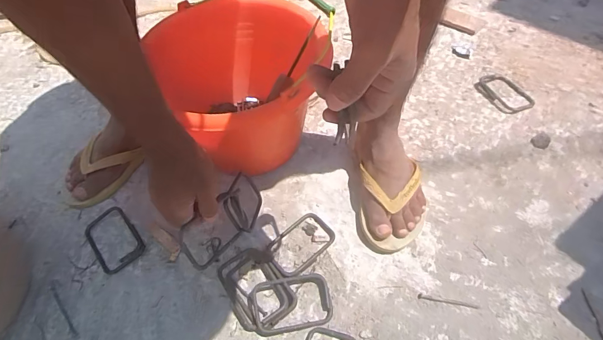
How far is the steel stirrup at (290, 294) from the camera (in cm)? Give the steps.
Opposite edges: (250, 312), (330, 296)
Real size ~ 11.2 cm
Apparent size = sqrt((330 - 250)**2 + (312 - 296)**2) = 82 px
Focal length ~ 360 px
Distance = focal length * real size / apparent size = 360 * 11.2 / 82 = 49.2 cm
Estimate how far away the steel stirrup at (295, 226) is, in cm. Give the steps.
Opposite edges: (276, 268), (327, 225)
Real size ~ 10.1 cm
Apparent size = sqrt((327 - 276)**2 + (268 - 225)**2) = 67 px
Distance = focal length * real size / apparent size = 360 * 10.1 / 67 = 54.3 cm
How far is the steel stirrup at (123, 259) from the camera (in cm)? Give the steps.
Opposite edges: (97, 216), (130, 263)
Real size ~ 8.9 cm
Apparent size = sqrt((130 - 97)**2 + (263 - 216)**2) = 57 px
Distance = focal length * real size / apparent size = 360 * 8.9 / 57 = 56.2 cm
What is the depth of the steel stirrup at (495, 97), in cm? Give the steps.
Opposite edges: (482, 76), (524, 110)
Real size ~ 10.8 cm
Apparent size = sqrt((524 - 482)**2 + (110 - 76)**2) = 54 px
Distance = focal length * real size / apparent size = 360 * 10.8 / 54 = 72.0 cm
